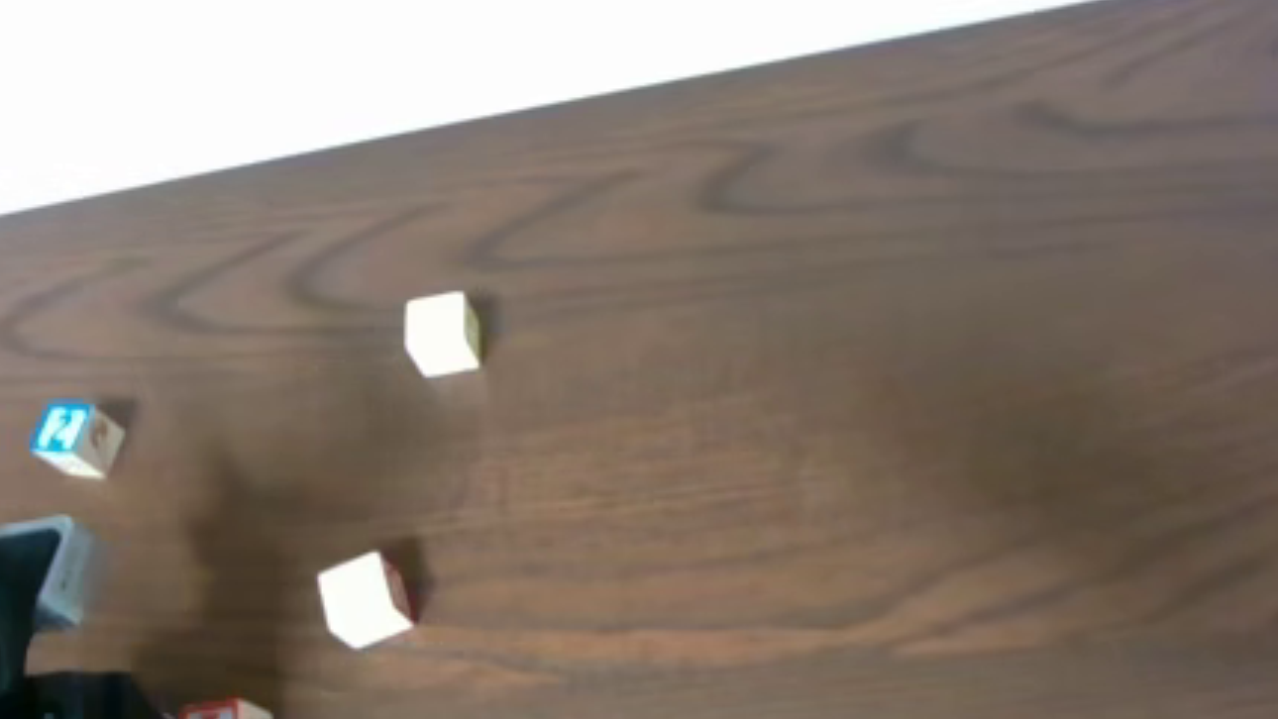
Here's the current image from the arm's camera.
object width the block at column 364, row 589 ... 1.5 inches.
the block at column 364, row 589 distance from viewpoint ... 17.1 inches.
